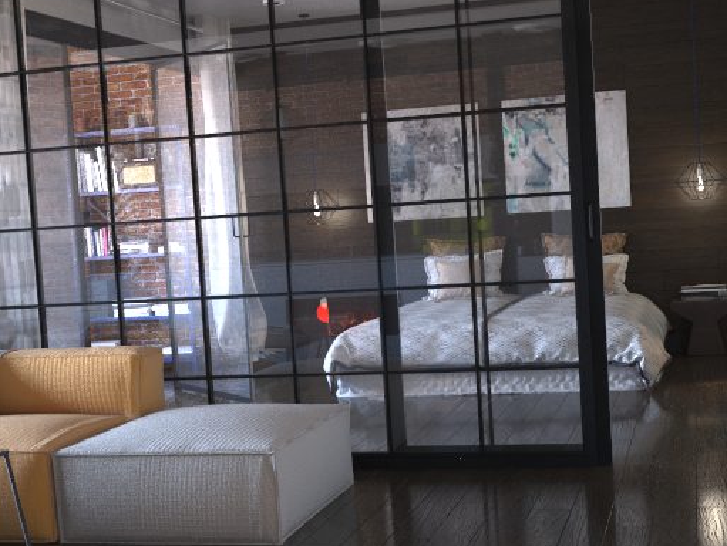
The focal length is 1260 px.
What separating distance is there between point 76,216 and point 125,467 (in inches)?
71.6

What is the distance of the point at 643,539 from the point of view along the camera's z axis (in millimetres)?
4242

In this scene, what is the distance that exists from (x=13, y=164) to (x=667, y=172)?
5160 millimetres

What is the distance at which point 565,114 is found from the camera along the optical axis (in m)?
5.41

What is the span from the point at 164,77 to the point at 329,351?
149 centimetres

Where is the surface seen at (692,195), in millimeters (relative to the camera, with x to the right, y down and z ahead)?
(2424, -570, 9378)

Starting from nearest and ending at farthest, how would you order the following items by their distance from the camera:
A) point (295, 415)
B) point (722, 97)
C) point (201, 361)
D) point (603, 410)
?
point (295, 415), point (603, 410), point (201, 361), point (722, 97)

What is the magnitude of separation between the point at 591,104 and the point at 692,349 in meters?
4.10

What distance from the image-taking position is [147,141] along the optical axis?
5.89 meters

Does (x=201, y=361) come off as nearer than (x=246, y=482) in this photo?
No

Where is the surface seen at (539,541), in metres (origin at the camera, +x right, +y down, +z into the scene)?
(0.60, 0.92, 4.30)

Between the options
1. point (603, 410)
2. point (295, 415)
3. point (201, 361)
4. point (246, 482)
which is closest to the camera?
point (246, 482)

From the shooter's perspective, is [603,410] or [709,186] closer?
[603,410]

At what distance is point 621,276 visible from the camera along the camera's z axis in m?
9.25

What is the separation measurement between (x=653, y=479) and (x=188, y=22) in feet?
9.51

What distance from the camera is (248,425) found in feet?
15.6

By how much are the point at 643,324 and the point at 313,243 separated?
2894mm

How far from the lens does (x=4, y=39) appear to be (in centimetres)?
606

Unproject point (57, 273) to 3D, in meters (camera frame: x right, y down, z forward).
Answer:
(-1.48, 0.00, 6.07)

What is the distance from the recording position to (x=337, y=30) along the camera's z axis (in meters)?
5.64

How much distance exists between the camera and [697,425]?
629 centimetres

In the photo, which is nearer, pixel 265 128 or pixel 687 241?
pixel 265 128

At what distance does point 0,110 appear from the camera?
6.09m
